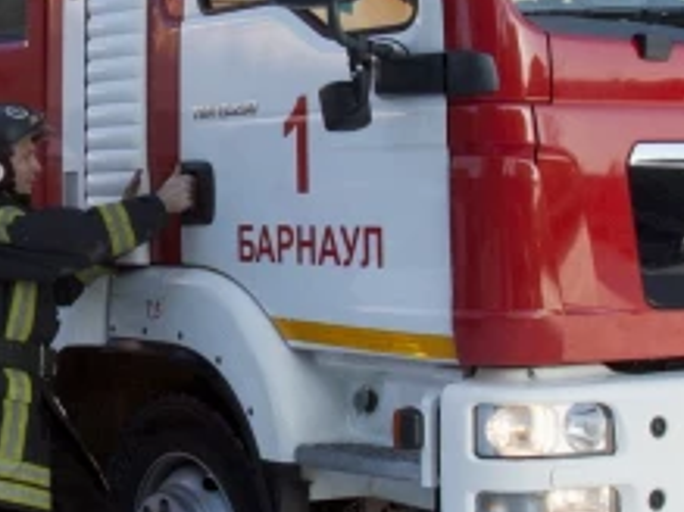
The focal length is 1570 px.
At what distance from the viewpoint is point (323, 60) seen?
3823 millimetres

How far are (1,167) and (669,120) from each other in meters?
1.66

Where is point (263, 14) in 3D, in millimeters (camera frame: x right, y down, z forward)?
(-198, -615, 3989)

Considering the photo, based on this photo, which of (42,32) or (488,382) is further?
(42,32)

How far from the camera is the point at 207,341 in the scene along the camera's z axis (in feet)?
13.4

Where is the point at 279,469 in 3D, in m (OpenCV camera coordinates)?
(-0.16, 0.53, 3.95)

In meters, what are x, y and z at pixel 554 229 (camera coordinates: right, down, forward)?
(0.45, -0.06, 3.45)

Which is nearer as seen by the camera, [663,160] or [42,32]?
[663,160]

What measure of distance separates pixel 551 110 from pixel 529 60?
0.39 feet

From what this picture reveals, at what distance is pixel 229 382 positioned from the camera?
158 inches

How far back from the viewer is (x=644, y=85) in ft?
11.8

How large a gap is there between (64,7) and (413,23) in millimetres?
1490

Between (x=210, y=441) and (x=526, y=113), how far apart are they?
1.31 meters

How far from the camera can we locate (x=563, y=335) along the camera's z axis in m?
3.46

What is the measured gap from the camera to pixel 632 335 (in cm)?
357

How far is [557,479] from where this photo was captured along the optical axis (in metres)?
3.39

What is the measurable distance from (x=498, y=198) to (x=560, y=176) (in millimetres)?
149

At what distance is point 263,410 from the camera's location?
389 centimetres

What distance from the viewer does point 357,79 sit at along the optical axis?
3645 millimetres

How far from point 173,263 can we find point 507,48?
1283 mm
